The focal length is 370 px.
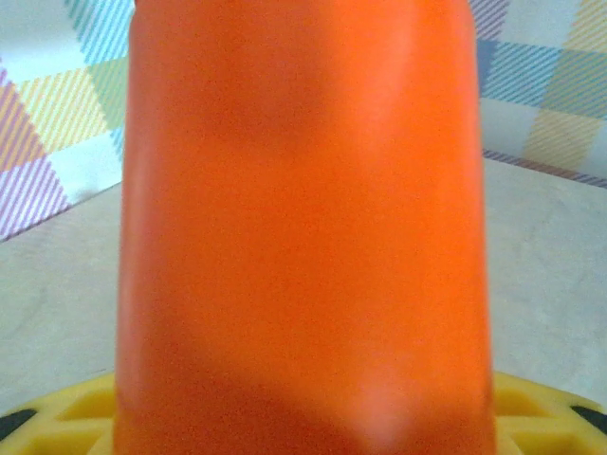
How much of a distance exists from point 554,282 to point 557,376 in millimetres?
121

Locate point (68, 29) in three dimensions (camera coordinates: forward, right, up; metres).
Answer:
(0.441, -0.275, 0.238)

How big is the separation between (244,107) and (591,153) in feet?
2.348

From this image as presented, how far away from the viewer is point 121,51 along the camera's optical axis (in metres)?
0.502

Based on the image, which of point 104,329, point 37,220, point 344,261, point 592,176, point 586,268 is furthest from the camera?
point 592,176

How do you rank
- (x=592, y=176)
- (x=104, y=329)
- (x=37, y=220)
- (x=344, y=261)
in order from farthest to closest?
(x=592, y=176)
(x=37, y=220)
(x=104, y=329)
(x=344, y=261)

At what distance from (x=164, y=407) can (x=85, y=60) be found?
0.541 metres

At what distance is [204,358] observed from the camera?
51mm

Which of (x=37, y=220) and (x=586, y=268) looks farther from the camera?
(x=37, y=220)

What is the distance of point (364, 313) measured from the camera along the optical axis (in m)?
0.049

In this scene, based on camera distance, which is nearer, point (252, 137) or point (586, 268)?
point (252, 137)

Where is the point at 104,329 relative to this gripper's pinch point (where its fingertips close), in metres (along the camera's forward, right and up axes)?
(0.258, -0.184, -0.061)

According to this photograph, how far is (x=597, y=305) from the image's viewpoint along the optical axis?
14.60 inches

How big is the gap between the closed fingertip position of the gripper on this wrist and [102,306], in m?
0.346

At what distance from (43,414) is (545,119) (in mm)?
722

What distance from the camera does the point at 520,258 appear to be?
42.6 cm

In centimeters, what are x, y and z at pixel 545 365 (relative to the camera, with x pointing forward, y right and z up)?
(31.9, 21.5, -11.8)

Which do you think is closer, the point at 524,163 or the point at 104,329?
the point at 104,329

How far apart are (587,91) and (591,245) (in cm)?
25.7

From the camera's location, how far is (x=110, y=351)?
1.093 feet

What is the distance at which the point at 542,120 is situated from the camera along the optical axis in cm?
59.7

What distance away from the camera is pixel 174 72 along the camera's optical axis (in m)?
0.053

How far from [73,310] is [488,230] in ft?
1.582

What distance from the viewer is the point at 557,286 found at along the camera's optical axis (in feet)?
1.283

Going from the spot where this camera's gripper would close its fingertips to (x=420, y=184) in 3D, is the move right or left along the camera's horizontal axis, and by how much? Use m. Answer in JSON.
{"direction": "right", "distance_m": 0.016}

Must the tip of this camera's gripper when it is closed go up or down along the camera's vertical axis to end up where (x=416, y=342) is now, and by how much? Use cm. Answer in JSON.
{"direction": "up", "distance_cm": 2.0}

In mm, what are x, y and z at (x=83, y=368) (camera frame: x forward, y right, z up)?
(320, -186, -121)
